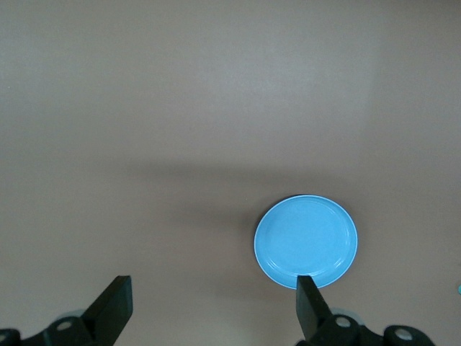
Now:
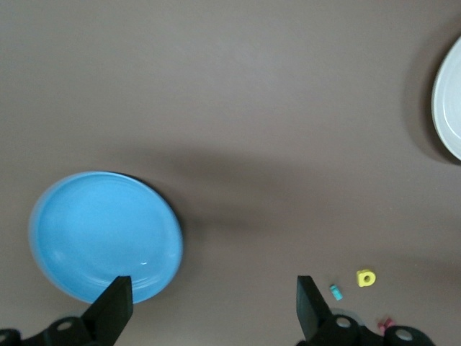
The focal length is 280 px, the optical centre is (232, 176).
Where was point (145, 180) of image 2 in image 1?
[324, 196]
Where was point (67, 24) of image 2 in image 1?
[271, 99]
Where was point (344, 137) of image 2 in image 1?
out of view
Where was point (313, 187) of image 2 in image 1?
[448, 188]
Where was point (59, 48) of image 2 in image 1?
[266, 115]
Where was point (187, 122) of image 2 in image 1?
[353, 153]
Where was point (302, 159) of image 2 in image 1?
[438, 168]
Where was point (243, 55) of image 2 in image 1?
[392, 102]
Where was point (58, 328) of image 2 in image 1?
on the gripper
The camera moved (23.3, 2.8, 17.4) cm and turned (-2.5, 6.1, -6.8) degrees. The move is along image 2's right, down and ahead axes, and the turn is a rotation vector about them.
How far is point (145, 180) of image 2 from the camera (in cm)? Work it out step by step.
Match in image 1: (324, 196)
Lens distortion: small
With the camera's turn undone = (324, 196) rotated by (2.5, -6.1, 6.8) degrees = (290, 192)
Shift in x = 290 - 145 = 145 px
Pixels from centre = 290 - 232 = 58 px
Depth = (focal length * move right - pixels from centre * move ahead) / shift = (280 * 23.3 - 58 * 17.4) / 145 = (6524 - 1009.2) / 145 = 5514.8 / 145 = 38.0 cm
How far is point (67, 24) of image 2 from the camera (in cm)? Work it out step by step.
Match in image 1: (271, 99)
Lens distortion: small
With the camera's turn undone = (271, 99) rotated by (2.5, -6.1, 6.8) degrees = (251, 90)
Shift in x = 251 - 67 = 184 px
Pixels from centre = 251 - 232 = 19 px
Depth = (focal length * move right - pixels from centre * move ahead) / shift = (280 * 23.3 - 19 * 17.4) / 184 = (6524 - 330.6) / 184 = 6193.4 / 184 = 33.7 cm
